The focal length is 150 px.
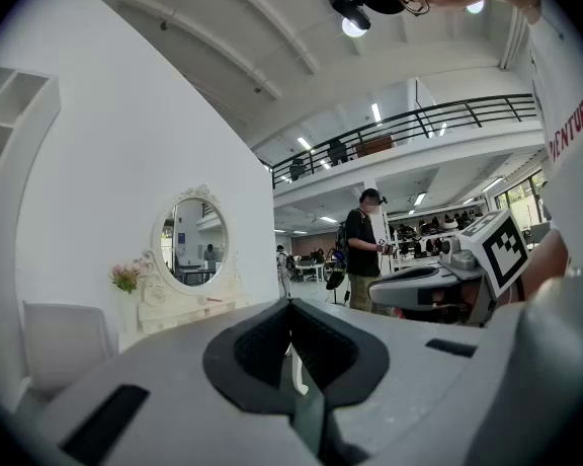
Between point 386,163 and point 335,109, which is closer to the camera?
point 386,163

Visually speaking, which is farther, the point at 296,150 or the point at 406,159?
the point at 296,150

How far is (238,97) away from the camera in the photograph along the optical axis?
330.4 centimetres

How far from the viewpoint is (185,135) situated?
2.800 ft

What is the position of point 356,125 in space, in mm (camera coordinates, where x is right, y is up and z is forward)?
(2242, 3620, 4279)

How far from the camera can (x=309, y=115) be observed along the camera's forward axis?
145.46 inches

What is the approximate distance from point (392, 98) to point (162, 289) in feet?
20.269

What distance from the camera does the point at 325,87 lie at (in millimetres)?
3168

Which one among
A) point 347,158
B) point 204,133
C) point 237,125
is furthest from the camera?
point 237,125

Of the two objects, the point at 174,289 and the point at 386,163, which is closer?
the point at 174,289

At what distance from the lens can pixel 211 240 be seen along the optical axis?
3.345ft

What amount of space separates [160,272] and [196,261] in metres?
0.252

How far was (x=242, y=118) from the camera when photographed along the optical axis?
3.964 metres

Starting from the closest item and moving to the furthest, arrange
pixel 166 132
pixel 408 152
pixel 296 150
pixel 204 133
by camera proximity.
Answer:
pixel 166 132
pixel 204 133
pixel 408 152
pixel 296 150

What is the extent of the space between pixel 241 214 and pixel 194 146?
653mm

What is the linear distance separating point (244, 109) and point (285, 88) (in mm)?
1402

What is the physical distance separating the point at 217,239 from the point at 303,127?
4896mm

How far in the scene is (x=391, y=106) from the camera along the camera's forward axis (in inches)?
133.93

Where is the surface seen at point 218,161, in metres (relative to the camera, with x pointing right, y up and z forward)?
(-0.596, 0.578, 1.091)

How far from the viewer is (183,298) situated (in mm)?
775

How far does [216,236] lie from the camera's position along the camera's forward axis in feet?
3.467

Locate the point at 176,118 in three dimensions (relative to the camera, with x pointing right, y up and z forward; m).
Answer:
(-0.845, 0.842, 0.785)

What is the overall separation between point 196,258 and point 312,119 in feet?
16.670
